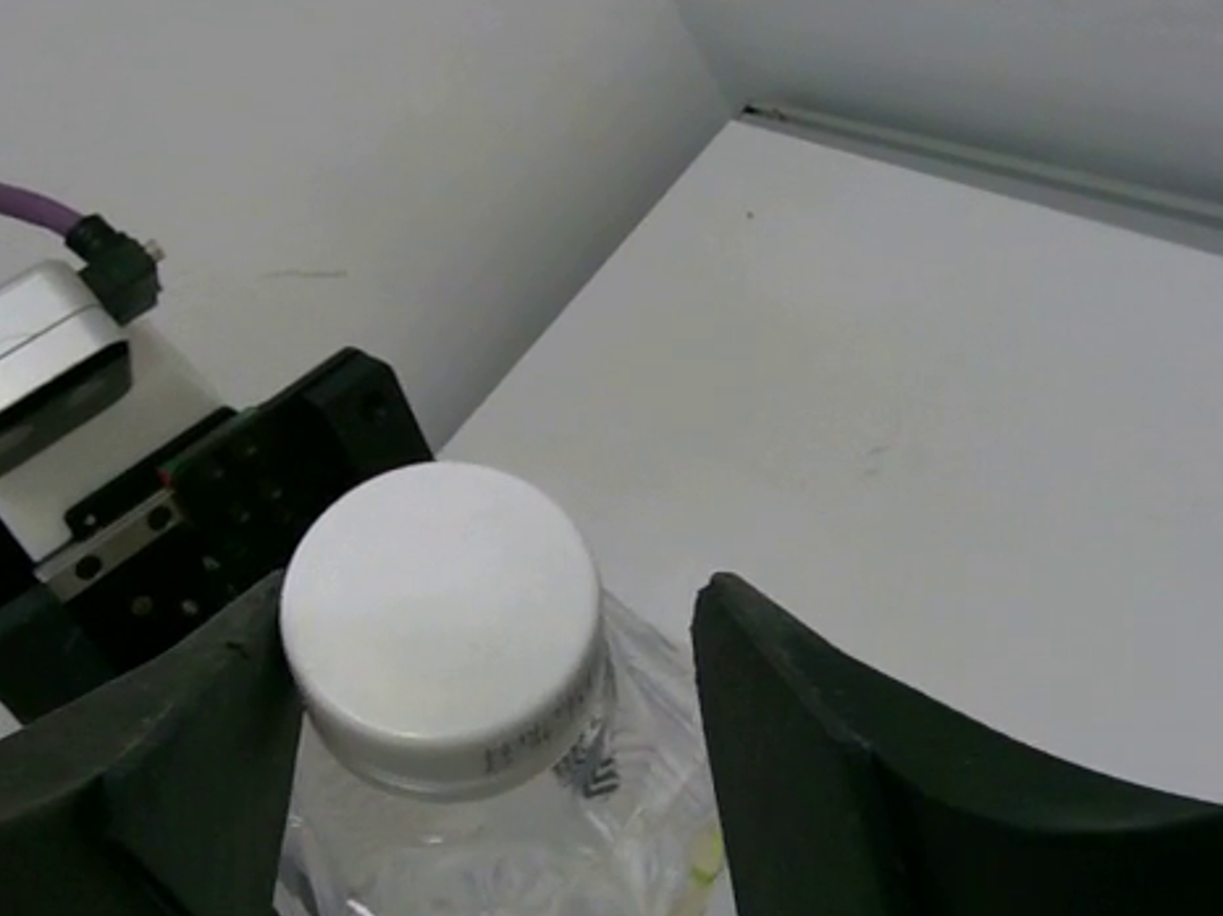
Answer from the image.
Input: check: width of the white cap located at [442, 639] < 7.1 centimetres? Write 1 for yes and 0 for no.
Output: 1
Input: What distance is the white cap located at [442, 639] from the camera at, in centimeters? Just the number.
Output: 12.5
Input: what depth is the bottle located at [499, 854] at
[centimeters] Just the number.
Output: 16.1
